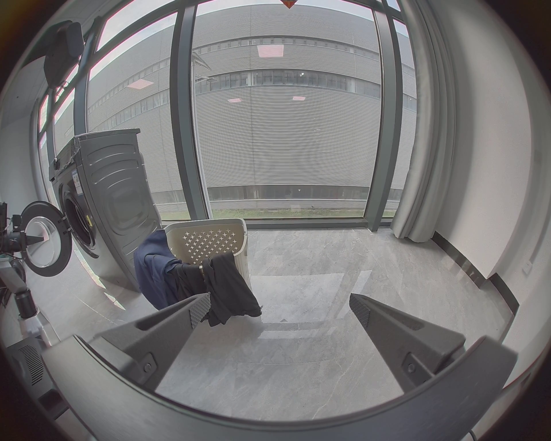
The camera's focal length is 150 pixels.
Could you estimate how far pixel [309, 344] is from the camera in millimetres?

465

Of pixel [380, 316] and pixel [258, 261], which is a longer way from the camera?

pixel [258, 261]

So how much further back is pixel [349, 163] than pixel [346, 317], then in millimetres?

497

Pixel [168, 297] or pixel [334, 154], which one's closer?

pixel [168, 297]

